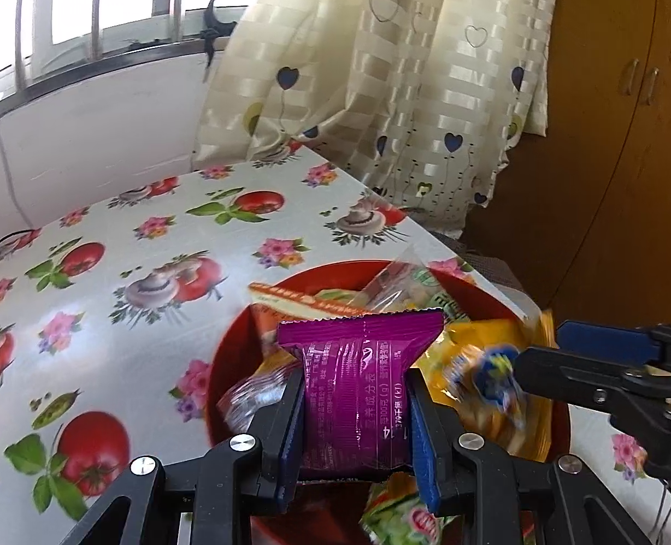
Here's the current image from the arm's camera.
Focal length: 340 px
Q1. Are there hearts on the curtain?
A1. Yes, the curtain has a pattern with hearts on it.

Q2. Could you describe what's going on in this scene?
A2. A black gripper is holding a purple packet above a red bowl filled with other colourful packets. The bowl sits on a table covered with a tomato, mushroom and flower print. Behind it are a heart-patterned curtain, a window and brown wooden cupboard doors.

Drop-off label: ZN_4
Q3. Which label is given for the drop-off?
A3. The label is ZN_4.

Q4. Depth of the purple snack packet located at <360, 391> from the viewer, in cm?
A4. 10.0 cm

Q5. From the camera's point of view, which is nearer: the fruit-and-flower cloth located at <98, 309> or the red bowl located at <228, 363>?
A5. the red bowl

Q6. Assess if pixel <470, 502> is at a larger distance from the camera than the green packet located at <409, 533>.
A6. no

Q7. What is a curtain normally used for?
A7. It is normally used to cover a window for privacy or to block light.

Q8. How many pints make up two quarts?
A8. Four pints.

